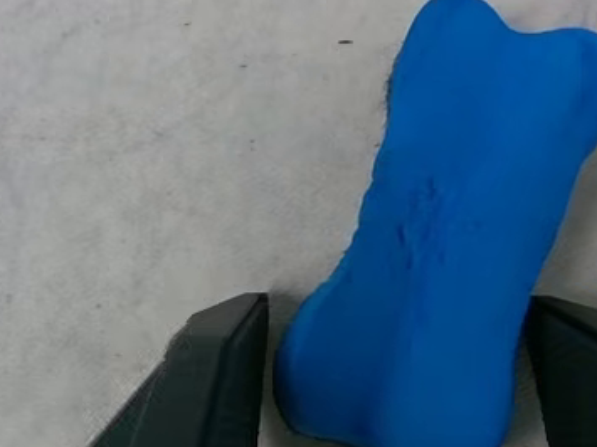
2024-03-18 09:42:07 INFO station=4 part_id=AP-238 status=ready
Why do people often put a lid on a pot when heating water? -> A lid traps heat and steam, so the water boils faster.
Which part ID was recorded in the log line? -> AP-238
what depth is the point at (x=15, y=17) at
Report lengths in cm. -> 13.5cm.
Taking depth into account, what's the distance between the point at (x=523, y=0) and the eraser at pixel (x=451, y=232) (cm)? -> 5.7cm.
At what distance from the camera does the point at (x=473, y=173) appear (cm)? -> 9.4cm.
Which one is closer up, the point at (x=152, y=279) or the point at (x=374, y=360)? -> The point at (x=374, y=360).
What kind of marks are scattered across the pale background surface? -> small dark specks
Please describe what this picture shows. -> A bright blue, lumpy piece that narrows in the middle lies on a speckled grey surface, with dark gripper fingers on either side of its lower end.
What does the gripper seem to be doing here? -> It seems to be grasping or letting go of the object between its fingers.
